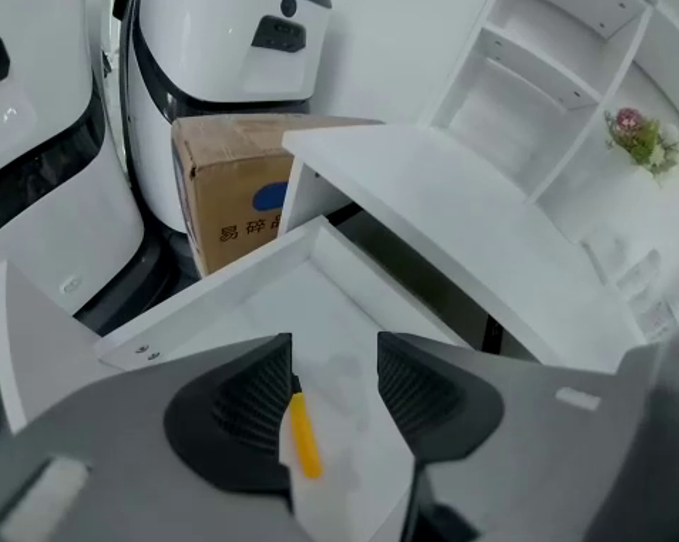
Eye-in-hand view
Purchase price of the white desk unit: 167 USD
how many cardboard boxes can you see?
Just one
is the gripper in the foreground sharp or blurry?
It's a bit blurry, especially toward the bottom corners.
Compare the depth of the surface at (454, 211) and the open white drawer at pixel (228, 302); which is closer to the camera?
surface at (454, 211)
Given 70 cm, is the surface at (248, 41) nearer the camera than that?
Yep.
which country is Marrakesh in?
Morocco
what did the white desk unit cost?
The white desk unit cost 167 USD.
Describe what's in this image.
A gripper with two black ridged fingers is over an open white drawer holding a yellow-handled item, with a cardboard box, white shelving, a small bunch of flowers and big white machines around it.
